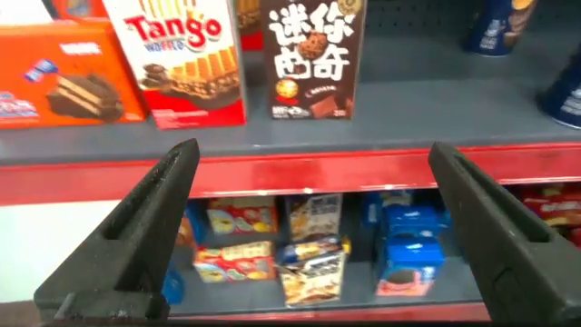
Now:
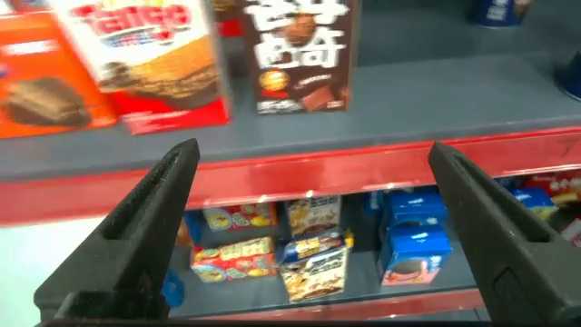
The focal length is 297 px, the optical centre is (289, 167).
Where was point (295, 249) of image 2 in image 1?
[295, 251]
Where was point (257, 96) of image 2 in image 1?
[272, 102]
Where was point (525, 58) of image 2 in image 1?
[512, 84]
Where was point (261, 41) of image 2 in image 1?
[281, 53]
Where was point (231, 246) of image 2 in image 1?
[233, 247]
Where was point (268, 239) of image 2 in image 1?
[269, 243]
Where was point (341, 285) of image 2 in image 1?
[337, 292]
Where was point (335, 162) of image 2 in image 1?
[337, 162]
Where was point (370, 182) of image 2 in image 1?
[369, 182]
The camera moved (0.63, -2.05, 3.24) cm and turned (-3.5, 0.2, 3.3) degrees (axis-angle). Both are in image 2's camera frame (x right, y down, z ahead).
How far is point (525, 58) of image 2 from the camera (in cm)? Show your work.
Match in image 1: (512, 84)
Lens distortion: small
With the camera's turn undone = (512, 84) rotated by (3.5, -0.2, -3.3) degrees = (509, 51)
Shift in x = 509 - 525 = -16 px
Pixels from centre = 509 - 289 = 220 px
Depth = (focal length × move right - pixels from centre × move ahead) / shift = (297 × 0.63 - 220 × 3.24) / (-16) = (187.11 - 712.8) / (-16) = -525.69 / (-16) = 32.9 cm
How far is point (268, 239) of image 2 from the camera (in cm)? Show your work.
Match in image 1: (269, 243)
Lens distortion: small
With the camera's turn undone = (269, 243) rotated by (3.5, -0.2, -3.3) degrees = (272, 225)
Shift in y = 225 - 239 = -14 px
Pixels from centre = 225 - 167 = 58 px
Depth = (focal length × move down - pixels from centre × move ahead) / shift = (297 × (-2.05) - 58 × 3.24) / (-14) = (-608.85 - 187.92) / (-14) = -796.77 / (-14) = 56.9 cm
